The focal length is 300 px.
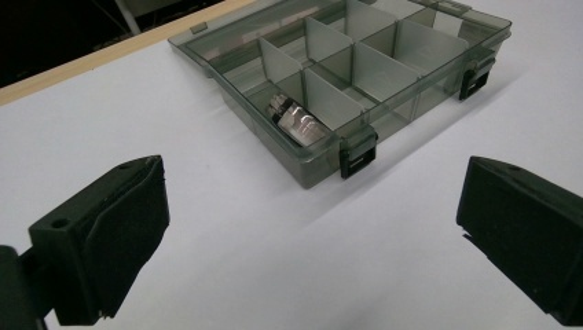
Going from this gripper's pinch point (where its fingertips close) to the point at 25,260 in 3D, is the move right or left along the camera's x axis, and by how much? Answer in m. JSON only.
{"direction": "left", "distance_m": 0.060}

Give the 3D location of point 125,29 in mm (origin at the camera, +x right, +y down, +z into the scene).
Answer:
(-900, -737, 1607)

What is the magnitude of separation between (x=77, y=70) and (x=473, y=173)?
45.7 cm

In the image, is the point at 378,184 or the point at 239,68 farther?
the point at 239,68

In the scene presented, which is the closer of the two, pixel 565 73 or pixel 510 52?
pixel 565 73

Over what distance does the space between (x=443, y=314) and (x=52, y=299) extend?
5.97 inches

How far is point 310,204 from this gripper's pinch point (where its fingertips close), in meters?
0.080

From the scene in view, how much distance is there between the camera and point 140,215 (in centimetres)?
7.7

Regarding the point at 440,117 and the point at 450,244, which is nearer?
the point at 450,244

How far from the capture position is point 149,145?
24.5 cm

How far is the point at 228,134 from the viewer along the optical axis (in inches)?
9.45

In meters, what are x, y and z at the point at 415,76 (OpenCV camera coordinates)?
(0.081, -0.058, 0.193)

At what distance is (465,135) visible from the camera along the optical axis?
0.209 m

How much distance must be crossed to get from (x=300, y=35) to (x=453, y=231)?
0.680 ft

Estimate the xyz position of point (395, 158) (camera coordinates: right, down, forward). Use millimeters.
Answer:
(71, -4, 204)

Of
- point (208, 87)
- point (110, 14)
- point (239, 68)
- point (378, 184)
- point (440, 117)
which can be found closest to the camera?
point (378, 184)

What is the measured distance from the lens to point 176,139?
0.244m

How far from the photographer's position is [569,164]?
184 millimetres

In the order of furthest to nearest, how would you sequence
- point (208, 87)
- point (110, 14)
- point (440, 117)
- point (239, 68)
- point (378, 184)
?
1. point (110, 14)
2. point (208, 87)
3. point (239, 68)
4. point (440, 117)
5. point (378, 184)

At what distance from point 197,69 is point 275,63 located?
10.7 cm

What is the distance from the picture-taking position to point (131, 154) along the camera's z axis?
0.240 meters

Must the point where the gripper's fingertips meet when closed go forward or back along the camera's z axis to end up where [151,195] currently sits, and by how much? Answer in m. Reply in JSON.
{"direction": "back", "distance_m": 0.029}

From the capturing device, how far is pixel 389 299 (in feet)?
0.486

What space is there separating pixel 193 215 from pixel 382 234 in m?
0.119

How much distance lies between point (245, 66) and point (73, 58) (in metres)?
1.562

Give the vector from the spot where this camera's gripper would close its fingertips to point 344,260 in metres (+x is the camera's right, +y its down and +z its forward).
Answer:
(0.019, 0.050, 0.052)

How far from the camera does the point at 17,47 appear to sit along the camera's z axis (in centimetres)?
130.2
